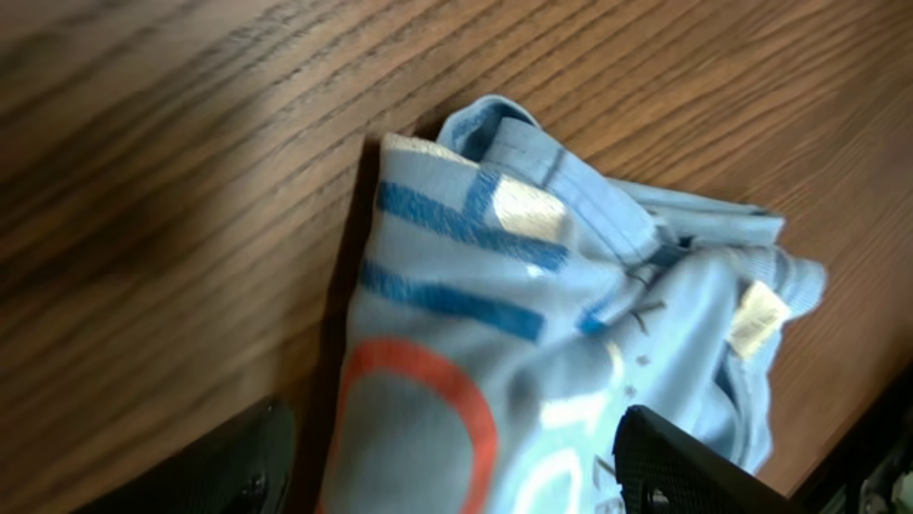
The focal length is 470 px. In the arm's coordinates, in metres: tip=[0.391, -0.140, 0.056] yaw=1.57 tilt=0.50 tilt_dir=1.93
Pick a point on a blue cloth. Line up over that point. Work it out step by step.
Blue cloth: pixel (557, 277)
Spot straight below the gripper: (405, 362)
Gap right in the image ~ 0.043 m
Gap up in the image ~ 0.018 m
Image right, in the arm's axes = (cos(yaw), sin(yaw)) = (cos(1.57), sin(1.57)) = (0.001, 1.000)
Image up, in the arm's axes = (-sin(yaw), cos(yaw)) = (-1.000, 0.001)
Move = gap right * image right + gap up * image up = 0.043 * (0.001, 1.000) + 0.018 * (-1.000, 0.001) = (-0.018, 0.043) m
Goal = tip + move = (0.391, -0.140) + (-0.018, 0.043) = (0.373, -0.097) m
Length of the move = sqrt((-0.018)**2 + 0.043**2) = 0.047 m
Lined up before moving (within 0.02 m)? 0.047 >= 0.02, so no
